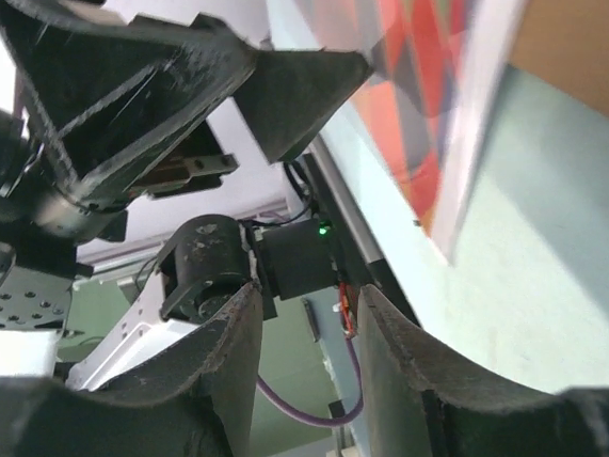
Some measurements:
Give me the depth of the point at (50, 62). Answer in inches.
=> 7.1
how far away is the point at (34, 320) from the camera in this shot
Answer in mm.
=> 311
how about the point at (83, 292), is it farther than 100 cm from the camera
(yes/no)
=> no
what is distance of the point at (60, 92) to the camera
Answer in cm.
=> 17.9
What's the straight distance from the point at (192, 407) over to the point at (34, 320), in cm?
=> 30.2
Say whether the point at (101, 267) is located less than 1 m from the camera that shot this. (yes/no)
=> yes
